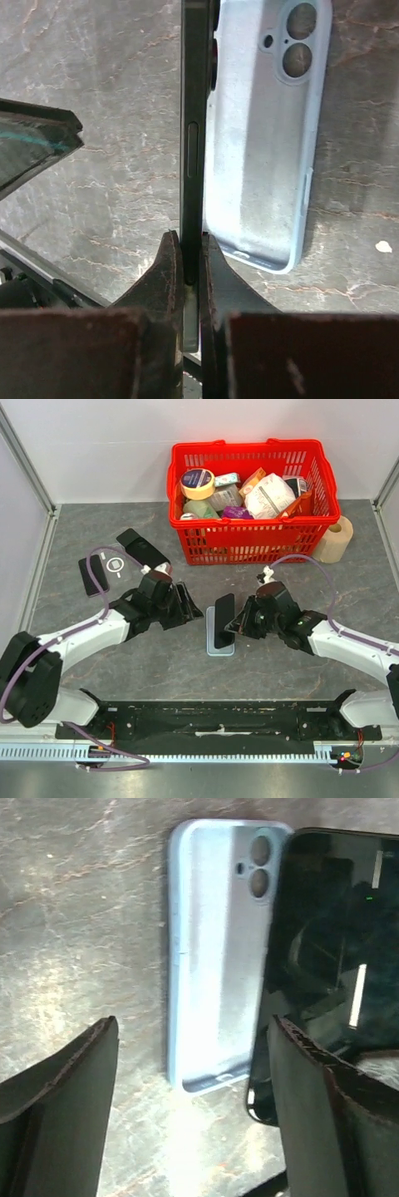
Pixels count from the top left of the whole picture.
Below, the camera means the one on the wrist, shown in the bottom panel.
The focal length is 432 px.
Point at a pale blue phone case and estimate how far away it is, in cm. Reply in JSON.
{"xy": [218, 953], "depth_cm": 24.1}
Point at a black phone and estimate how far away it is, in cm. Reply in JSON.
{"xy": [357, 953], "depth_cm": 18.8}
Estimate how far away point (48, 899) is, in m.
0.180
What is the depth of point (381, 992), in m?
0.190
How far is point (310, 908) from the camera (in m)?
0.191
